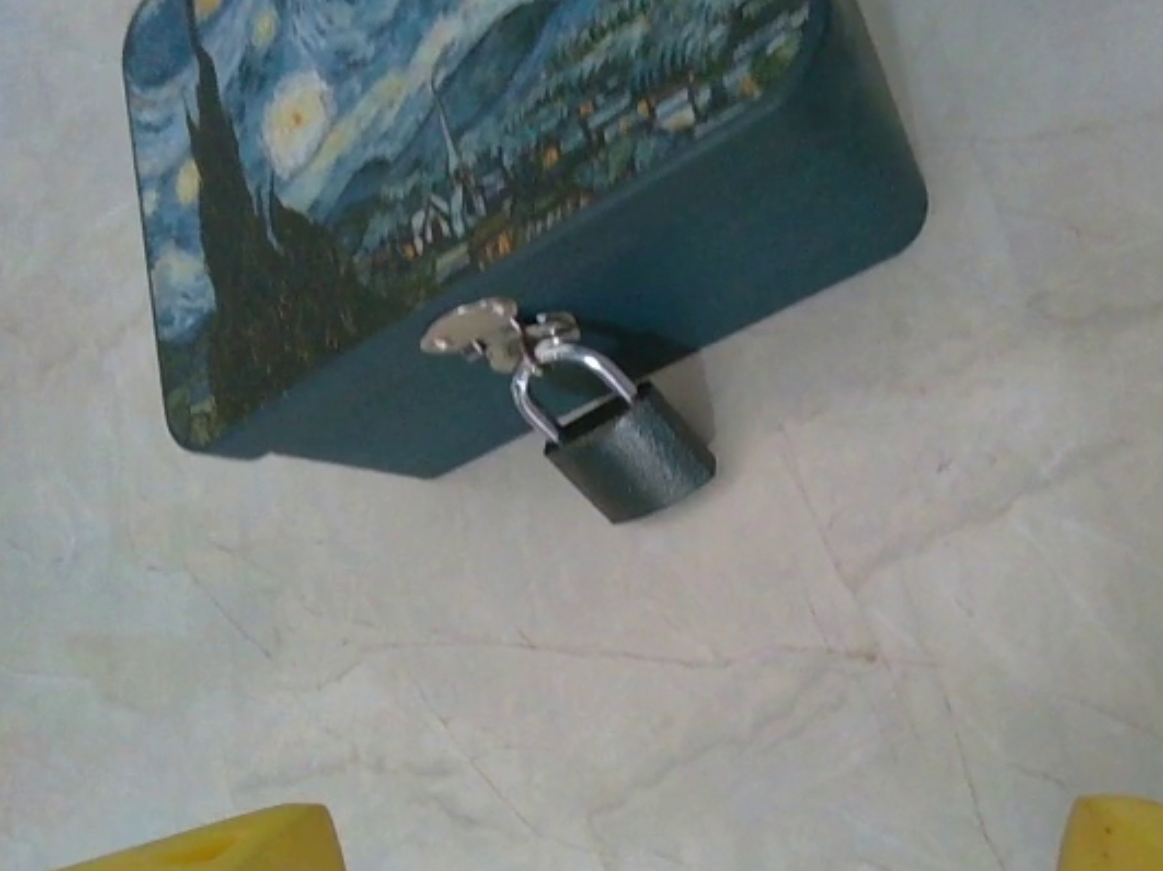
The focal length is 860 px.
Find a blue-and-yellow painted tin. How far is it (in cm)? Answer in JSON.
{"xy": [500, 191], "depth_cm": 15.7}
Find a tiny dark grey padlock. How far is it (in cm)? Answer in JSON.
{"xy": [631, 458], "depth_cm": 20.2}
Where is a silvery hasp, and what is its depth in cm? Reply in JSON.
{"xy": [480, 331], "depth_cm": 17.5}
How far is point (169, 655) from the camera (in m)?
0.322
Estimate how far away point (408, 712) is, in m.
0.260
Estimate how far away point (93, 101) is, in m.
0.385
